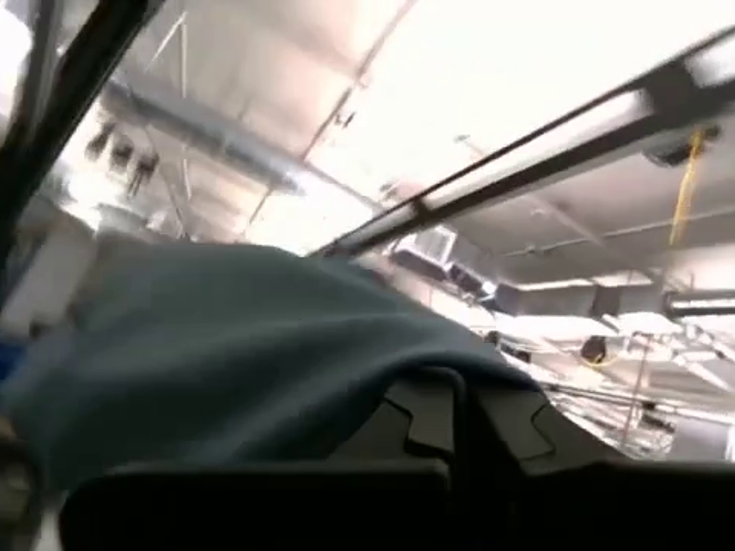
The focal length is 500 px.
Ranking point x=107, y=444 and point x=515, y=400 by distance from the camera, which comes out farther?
point x=107, y=444
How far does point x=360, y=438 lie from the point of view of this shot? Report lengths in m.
0.063 meters
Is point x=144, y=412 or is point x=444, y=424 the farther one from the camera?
point x=144, y=412
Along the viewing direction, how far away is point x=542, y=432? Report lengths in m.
0.064 meters
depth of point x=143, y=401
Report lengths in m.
0.115 meters
